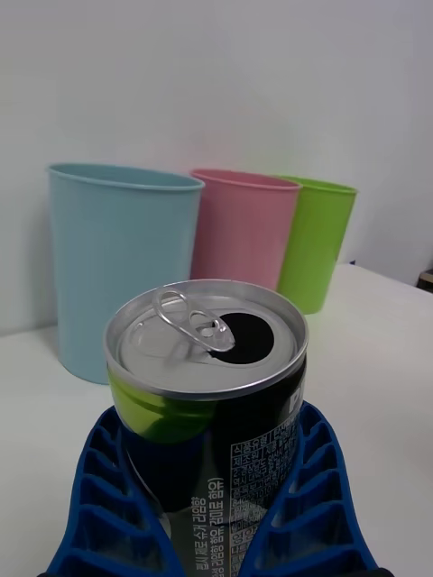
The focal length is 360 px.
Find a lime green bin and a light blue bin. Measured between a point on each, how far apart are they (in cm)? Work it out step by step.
Lime green bin: at (320, 219), depth ~ 56.2 cm
Light blue bin: at (108, 237), depth ~ 32.6 cm
Offset across the image ~ 27.3 cm
Depth offset = 56.2 - 32.6 = 23.6 cm
Distance = sqrt(offset across the image**2 + depth offset**2) = sqrt(27.3**2 + 23.6**2) = 36.1 cm
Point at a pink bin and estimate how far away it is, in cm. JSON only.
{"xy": [247, 227], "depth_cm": 46.9}
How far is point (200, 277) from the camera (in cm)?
51.2
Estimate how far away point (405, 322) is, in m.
0.67
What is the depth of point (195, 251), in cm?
50.8
